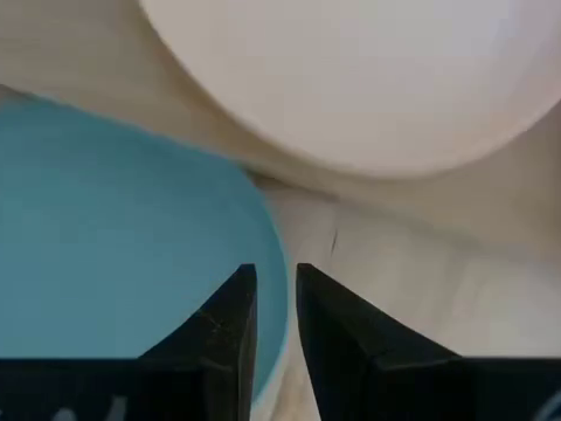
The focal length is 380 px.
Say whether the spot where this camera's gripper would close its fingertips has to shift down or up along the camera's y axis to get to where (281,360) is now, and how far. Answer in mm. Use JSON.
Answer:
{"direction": "down", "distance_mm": 61}

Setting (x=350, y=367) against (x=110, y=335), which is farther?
(x=110, y=335)

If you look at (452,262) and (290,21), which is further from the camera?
(452,262)

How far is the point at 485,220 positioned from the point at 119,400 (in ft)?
0.762

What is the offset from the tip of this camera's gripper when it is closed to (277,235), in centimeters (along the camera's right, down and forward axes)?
(-0.2, -0.7, 7.6)

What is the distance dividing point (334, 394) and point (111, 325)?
13.2 cm

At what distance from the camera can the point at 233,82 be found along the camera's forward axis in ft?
0.432

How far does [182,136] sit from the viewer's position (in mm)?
137

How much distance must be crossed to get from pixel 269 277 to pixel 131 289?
0.066 m

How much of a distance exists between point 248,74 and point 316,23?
0.107 ft

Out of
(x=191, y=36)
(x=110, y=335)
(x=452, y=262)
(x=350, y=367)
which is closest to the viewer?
(x=350, y=367)

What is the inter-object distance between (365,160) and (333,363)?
9.4 cm

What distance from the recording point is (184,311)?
178 millimetres

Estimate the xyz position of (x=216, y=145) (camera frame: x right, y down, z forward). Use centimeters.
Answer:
(-2.4, -2.5, 14.3)

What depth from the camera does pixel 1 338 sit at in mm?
157

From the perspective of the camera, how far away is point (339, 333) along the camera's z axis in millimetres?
70

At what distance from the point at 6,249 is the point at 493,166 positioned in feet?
0.808

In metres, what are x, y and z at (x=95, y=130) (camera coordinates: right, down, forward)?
(-0.077, -0.033, 0.151)

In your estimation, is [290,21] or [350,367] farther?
[290,21]

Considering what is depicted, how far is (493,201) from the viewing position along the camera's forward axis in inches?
8.80

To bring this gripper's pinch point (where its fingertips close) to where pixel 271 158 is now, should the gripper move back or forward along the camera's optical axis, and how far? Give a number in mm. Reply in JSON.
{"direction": "forward", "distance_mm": 45}

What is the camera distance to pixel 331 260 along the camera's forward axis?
0.201 meters

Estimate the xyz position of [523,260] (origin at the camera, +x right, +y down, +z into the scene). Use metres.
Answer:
(0.145, 0.030, 0.239)

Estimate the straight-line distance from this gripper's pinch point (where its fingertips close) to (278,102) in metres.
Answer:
0.065

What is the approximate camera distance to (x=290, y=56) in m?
0.140

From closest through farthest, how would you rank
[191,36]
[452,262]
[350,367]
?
1. [350,367]
2. [191,36]
3. [452,262]

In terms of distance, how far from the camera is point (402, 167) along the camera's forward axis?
156 mm
